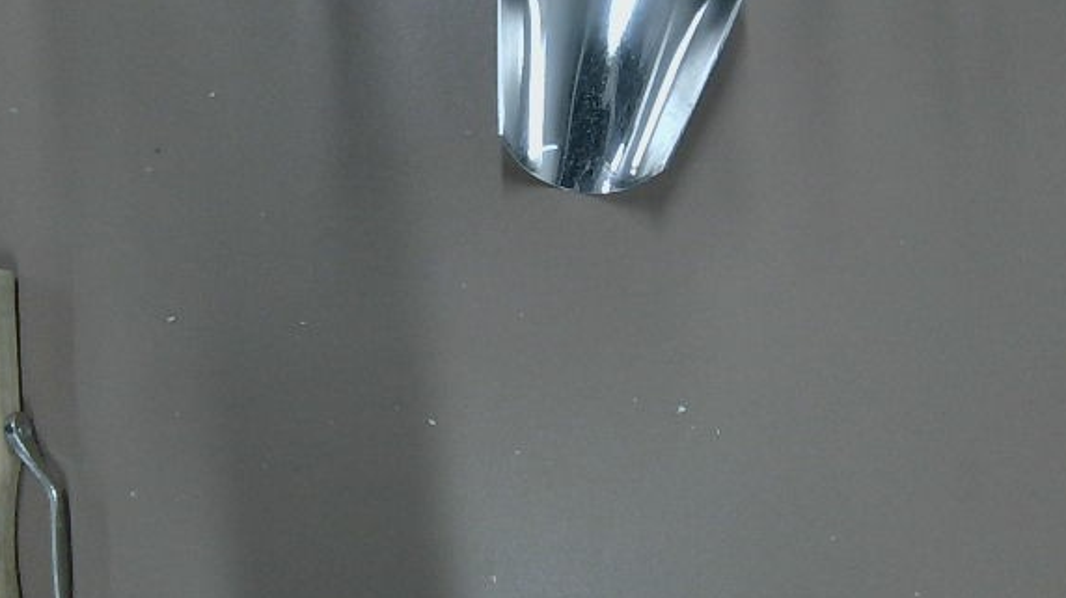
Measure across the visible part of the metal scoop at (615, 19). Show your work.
Real size: about 8.9 cm
Edges: (498, 19), (733, 19)
Size in pixels = 733 - 498 = 235 px
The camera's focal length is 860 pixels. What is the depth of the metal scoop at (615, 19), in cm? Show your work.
Distance = focal length * real size / size in pixels = 860 * 8.9 / 235 = 32.6 cm
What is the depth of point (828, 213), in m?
0.355
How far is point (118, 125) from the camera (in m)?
0.366
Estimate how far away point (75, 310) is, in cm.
36.6
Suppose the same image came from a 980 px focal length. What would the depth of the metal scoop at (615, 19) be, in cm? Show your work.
Distance = focal length * real size / size in pixels = 980 * 8.9 / 235 = 37.1 cm
